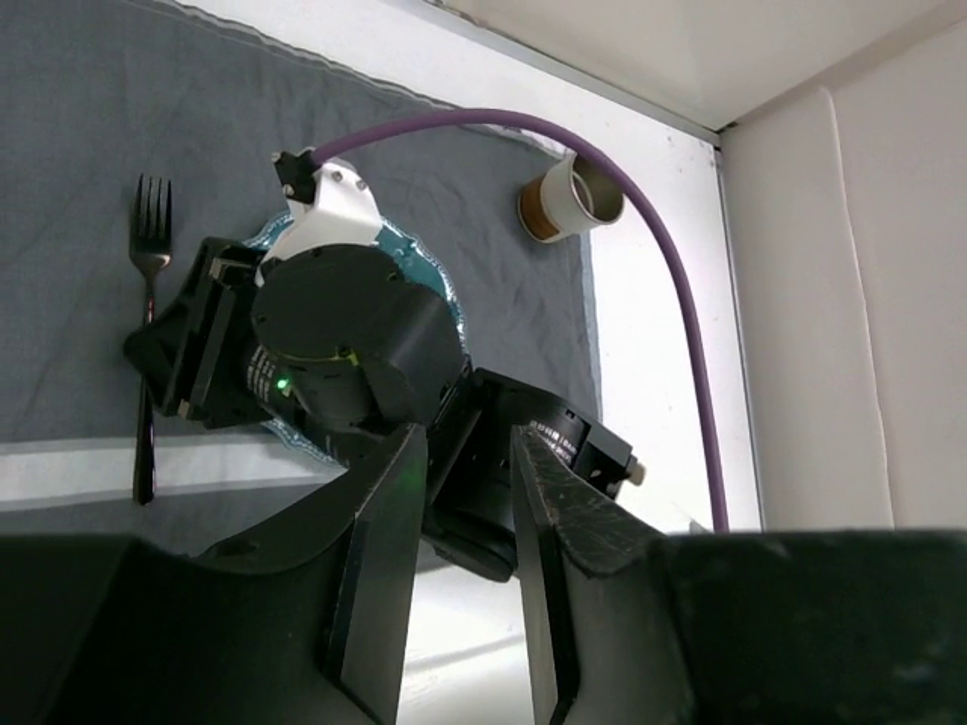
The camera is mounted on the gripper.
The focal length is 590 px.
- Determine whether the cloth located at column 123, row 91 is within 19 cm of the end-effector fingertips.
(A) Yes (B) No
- B
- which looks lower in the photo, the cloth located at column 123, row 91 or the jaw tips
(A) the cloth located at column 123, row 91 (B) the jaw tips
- B
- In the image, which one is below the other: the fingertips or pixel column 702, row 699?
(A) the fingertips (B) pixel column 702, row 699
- B
